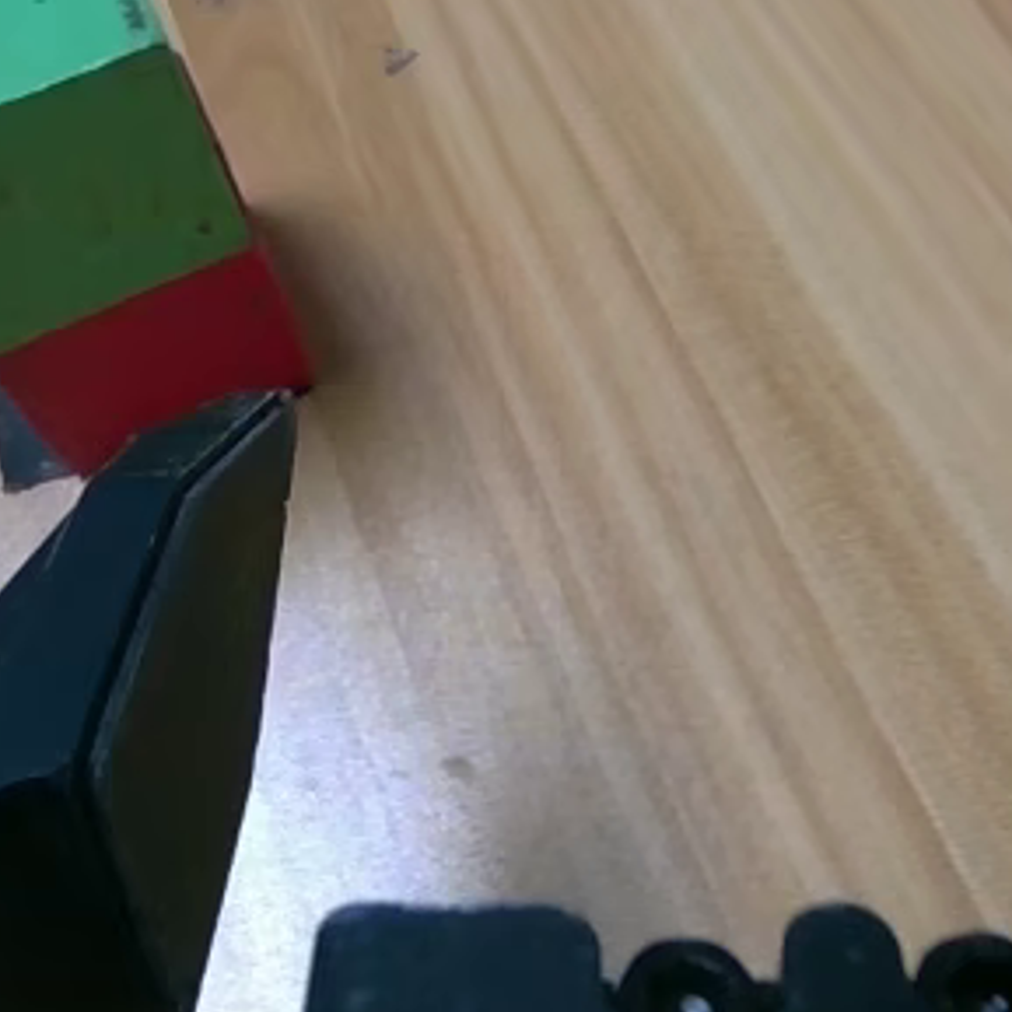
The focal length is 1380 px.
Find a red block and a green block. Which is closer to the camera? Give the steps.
Red block: pixel (197, 341), depth ≈ 19.2 cm
Green block: pixel (5, 131), depth ≈ 14.7 cm
Comparison: 14.7 < 19.2
Closer to the camera: green block
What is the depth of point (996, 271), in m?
0.223
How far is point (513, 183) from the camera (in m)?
0.234
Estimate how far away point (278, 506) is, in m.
0.118
